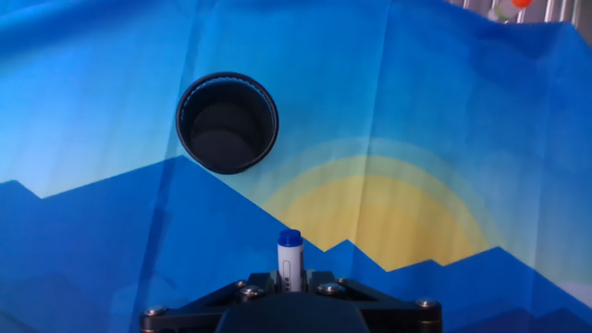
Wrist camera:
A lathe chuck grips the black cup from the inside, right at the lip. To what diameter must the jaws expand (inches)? 3.2 inches
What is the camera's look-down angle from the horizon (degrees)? 79°
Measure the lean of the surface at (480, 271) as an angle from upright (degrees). 90°
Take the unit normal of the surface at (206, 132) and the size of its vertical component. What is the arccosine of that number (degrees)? 1°
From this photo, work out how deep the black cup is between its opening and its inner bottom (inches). 3.6 inches
